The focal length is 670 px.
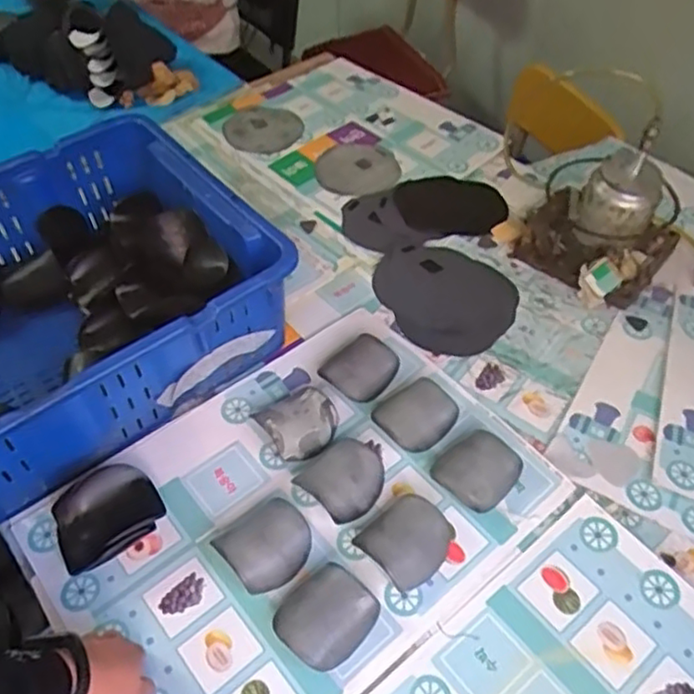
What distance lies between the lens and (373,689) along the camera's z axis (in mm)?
665

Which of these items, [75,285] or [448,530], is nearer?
[448,530]

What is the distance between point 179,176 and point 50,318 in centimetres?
28.6

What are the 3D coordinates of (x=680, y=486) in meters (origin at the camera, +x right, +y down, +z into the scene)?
(0.403, 0.168, 0.808)

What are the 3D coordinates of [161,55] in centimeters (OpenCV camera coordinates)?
(-42.7, -67.1, 153.9)

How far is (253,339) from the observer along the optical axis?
88.7cm

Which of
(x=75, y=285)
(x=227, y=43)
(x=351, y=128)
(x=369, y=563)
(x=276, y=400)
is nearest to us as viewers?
(x=369, y=563)

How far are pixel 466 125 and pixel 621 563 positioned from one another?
929mm

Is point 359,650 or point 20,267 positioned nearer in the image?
point 359,650

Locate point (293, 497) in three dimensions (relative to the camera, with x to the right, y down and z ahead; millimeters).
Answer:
(-63, 179, 791)

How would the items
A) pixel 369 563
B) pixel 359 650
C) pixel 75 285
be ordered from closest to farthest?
pixel 359 650
pixel 369 563
pixel 75 285

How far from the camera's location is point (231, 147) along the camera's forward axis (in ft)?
4.264

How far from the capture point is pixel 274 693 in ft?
2.170

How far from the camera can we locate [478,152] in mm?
1296

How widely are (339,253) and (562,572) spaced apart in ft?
1.941

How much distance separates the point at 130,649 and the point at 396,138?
3.392ft

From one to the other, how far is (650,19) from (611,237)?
106.3 centimetres

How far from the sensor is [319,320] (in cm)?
102.8

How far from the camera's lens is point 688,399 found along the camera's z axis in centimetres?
89.6

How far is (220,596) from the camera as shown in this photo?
2.370 feet

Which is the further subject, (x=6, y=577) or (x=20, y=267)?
(x=6, y=577)

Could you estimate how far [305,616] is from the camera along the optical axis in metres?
0.677

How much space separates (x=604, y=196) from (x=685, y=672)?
65.0 cm
